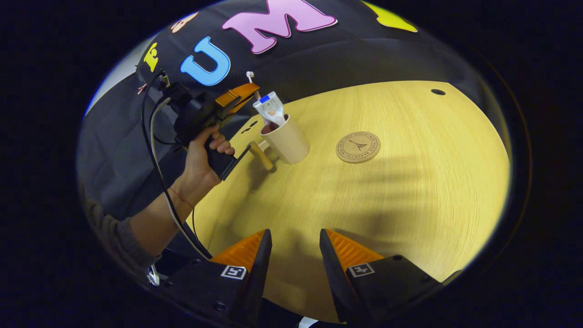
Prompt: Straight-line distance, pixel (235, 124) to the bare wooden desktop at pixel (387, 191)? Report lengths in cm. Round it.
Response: Around 97 cm, point to point.

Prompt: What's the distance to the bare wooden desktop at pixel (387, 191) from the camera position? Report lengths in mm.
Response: Close to 160 mm.

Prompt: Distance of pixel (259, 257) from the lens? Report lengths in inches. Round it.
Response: Close to 4 in.

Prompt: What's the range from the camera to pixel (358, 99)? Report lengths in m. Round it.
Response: Looks like 0.37 m.

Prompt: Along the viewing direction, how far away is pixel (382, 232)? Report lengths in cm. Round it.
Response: Estimated at 13 cm.

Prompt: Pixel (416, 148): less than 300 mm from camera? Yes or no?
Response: Yes.

